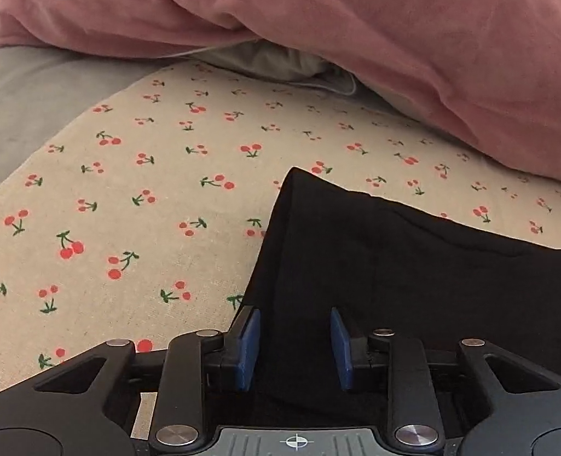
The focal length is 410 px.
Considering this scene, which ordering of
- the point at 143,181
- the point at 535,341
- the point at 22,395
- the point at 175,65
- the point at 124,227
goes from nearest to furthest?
the point at 22,395, the point at 535,341, the point at 124,227, the point at 143,181, the point at 175,65

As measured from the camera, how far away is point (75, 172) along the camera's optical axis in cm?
21.7

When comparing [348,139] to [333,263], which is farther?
[348,139]

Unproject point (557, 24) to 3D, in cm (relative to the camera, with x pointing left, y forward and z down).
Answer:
(-20.4, 22.5, -15.1)

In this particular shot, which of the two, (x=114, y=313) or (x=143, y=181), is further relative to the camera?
(x=143, y=181)

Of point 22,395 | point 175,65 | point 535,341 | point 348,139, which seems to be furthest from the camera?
point 175,65

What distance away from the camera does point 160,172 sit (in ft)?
0.756

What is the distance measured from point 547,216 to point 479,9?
16.2cm

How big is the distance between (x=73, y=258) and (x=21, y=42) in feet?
1.016

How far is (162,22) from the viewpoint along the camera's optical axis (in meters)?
0.296

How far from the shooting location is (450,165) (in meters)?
0.289

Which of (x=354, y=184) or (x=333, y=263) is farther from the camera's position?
(x=354, y=184)

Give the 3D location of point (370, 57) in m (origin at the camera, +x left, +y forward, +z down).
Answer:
(-0.066, 0.279, -0.126)

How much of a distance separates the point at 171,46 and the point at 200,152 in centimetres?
13.8

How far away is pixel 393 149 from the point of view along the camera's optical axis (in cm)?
29.0

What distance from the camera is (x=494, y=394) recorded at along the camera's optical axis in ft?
0.220

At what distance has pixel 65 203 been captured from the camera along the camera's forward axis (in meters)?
0.199

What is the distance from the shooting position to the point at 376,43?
268mm

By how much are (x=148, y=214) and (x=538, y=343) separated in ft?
0.670

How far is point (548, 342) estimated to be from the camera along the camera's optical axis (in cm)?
16.0

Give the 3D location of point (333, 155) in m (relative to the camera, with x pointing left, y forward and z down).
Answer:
(-0.035, 0.272, -0.049)

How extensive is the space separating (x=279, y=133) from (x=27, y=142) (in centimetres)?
17.6

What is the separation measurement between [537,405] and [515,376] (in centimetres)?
1.7
